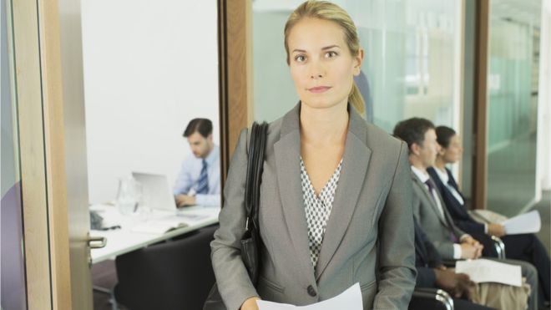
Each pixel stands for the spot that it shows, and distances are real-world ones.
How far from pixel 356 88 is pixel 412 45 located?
2838mm

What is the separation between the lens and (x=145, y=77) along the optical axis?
20.6 ft

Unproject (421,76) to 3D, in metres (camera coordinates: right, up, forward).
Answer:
(1.10, 0.59, 4.80)

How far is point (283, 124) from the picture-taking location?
6.04 feet

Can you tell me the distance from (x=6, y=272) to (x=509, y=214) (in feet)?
16.4

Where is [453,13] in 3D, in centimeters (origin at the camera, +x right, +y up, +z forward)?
(150, 119, 535)

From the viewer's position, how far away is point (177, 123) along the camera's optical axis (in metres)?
6.42

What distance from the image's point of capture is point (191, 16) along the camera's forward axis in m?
6.36

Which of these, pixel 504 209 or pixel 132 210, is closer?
pixel 132 210

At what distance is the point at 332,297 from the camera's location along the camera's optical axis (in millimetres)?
1764

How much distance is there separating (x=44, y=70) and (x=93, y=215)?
254 cm

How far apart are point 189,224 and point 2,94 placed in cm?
269

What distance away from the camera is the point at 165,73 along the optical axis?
627cm

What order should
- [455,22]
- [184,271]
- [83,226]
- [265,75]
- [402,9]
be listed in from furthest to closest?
[455,22] → [402,9] → [184,271] → [265,75] → [83,226]

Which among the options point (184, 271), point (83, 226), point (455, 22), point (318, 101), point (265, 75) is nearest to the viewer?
point (318, 101)

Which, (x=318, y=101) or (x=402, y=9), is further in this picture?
(x=402, y=9)

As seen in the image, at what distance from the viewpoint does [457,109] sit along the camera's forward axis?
5566mm

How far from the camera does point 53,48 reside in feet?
5.98

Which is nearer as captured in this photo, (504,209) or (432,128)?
(432,128)

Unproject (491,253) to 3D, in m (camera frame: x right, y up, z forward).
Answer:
(1.40, -0.64, 4.13)

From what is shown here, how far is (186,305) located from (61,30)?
2087mm

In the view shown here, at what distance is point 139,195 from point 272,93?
1821 millimetres

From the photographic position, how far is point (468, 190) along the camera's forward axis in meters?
5.83
